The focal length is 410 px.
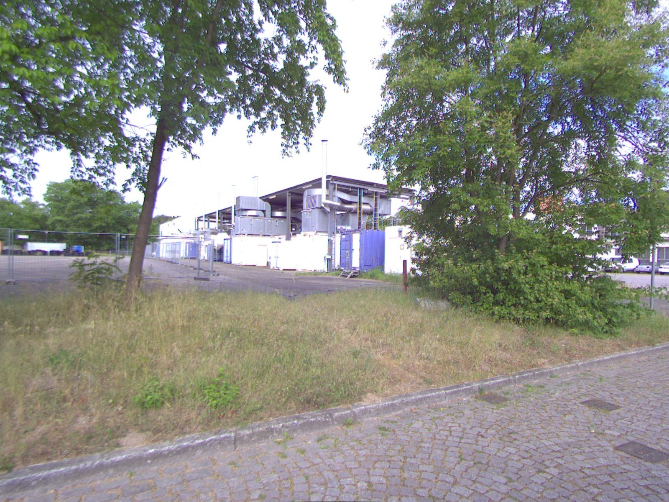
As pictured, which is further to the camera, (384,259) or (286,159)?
(384,259)

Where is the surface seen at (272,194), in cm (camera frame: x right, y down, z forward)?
(-603, -530, 4032)

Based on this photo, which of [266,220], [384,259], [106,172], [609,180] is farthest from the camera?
[266,220]

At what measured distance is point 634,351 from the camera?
662 cm

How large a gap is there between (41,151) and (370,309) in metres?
7.14

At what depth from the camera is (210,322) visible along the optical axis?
256 inches

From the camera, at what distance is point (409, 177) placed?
288 inches

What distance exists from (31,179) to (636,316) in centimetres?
1222

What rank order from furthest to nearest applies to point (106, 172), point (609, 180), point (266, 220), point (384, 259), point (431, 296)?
1. point (266, 220)
2. point (384, 259)
3. point (431, 296)
4. point (106, 172)
5. point (609, 180)

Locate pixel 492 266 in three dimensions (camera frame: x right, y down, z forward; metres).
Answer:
(2.92, 0.27, 7.58)

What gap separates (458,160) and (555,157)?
2614 millimetres

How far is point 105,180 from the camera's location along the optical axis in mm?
7804

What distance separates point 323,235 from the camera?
31180mm

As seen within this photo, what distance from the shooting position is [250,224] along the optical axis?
135 ft

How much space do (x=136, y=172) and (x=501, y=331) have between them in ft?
22.4

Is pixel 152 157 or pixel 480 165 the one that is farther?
pixel 480 165

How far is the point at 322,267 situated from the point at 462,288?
2323cm

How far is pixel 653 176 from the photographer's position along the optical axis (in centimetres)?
588

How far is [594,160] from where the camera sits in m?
7.42

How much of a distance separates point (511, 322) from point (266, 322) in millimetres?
4300

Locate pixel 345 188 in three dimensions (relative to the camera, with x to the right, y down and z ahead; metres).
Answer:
(0.84, -4.70, 31.95)

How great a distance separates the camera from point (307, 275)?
82.3 feet

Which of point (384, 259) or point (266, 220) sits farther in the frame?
point (266, 220)
